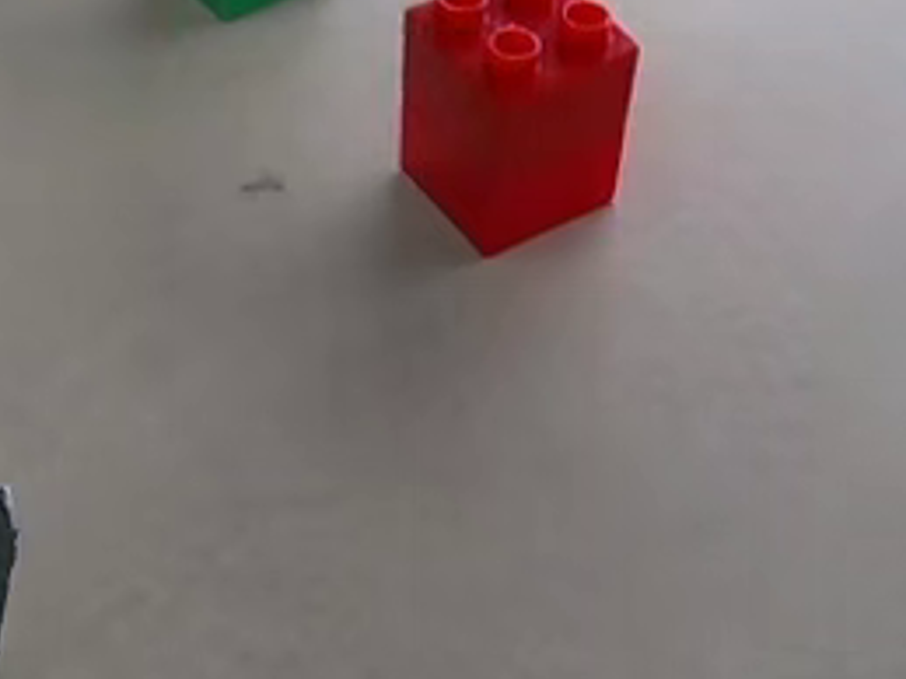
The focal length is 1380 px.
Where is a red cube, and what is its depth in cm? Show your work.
Position in the image: (519, 106)
Opposite edges: (400, 106), (627, 106)
Apparent span = 627 - 400 = 227 px
True span ≈ 3.8 cm
Depth = focal length * true span / apparent span = 1380 * 3.8 / 227 = 23.1 cm
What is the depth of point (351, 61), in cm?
27.0
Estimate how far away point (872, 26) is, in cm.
27.4
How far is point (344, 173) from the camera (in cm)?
25.0
